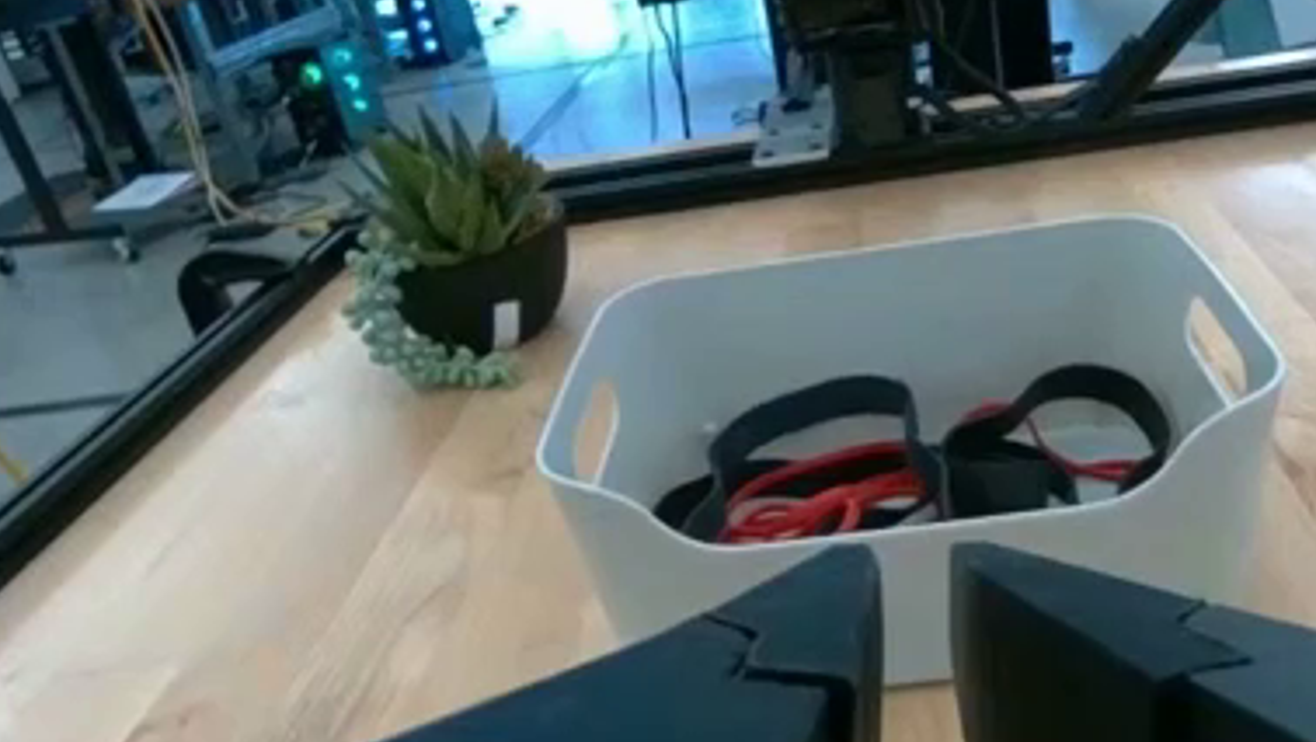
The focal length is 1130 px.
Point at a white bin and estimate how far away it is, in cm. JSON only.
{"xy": [962, 311], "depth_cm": 39.9}
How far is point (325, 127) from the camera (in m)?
4.225
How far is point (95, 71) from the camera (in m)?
3.698
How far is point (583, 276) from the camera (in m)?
0.659
